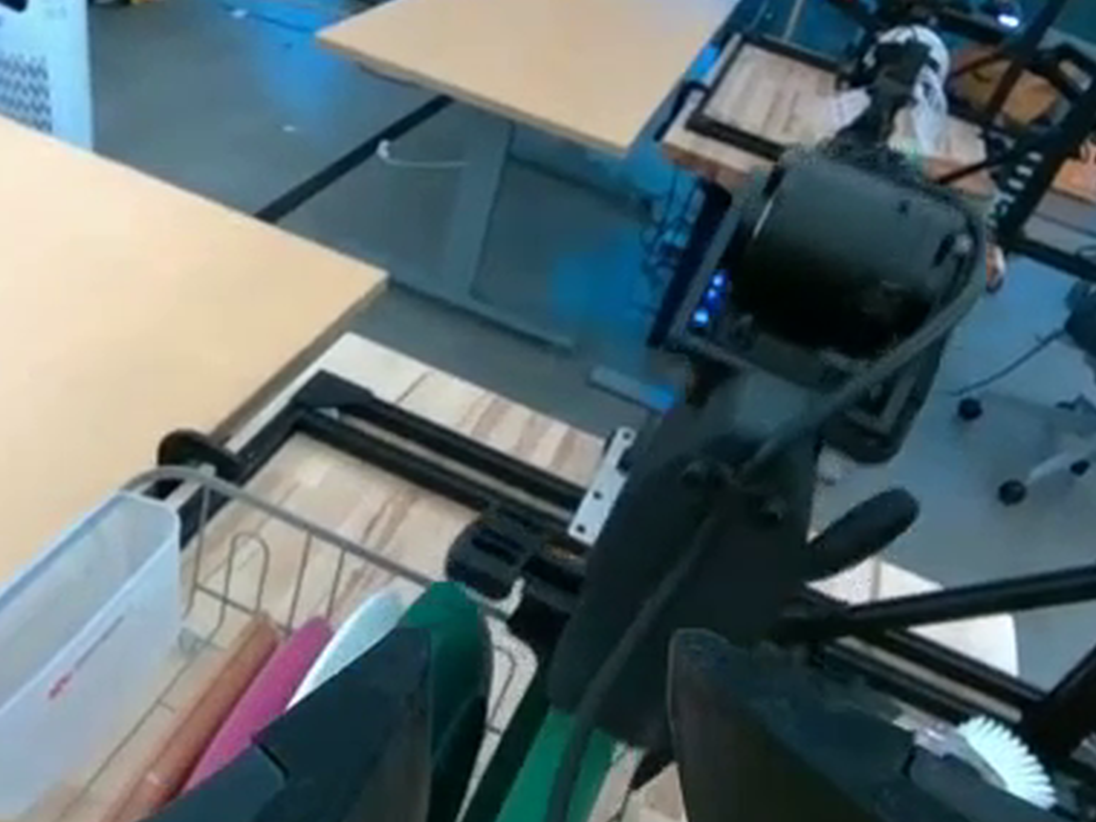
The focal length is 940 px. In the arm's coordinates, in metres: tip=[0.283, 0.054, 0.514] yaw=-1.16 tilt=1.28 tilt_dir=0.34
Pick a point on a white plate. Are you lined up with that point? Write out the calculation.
White plate: pixel (386, 600)
Where the gripper would land if lowered vertically: below the picture
Offset right in the picture ≈ 0.007 m
Offset up in the picture ≈ 0.306 m
Picture right, in the arm's axes = (cos(yaw), sin(yaw)) = (cos(-1.16), sin(-1.16)) = (0.399, -0.917)
Picture up, in the arm's axes = (-sin(yaw), cos(yaw)) = (0.917, 0.399)
Move = offset right × picture right + offset up × picture up = 0.007 × (0.399, -0.917) + 0.306 × (0.917, 0.399) = (0.283, 0.116) m
Goal = tip + move = (0.283, 0.054) + (0.283, 0.116) = (0.566, 0.170) m
Distance to move = √(0.283² + 0.116²) = 0.306 m
Lined up (within 0.02 m)? 0.306 ≥ 0.02, so no
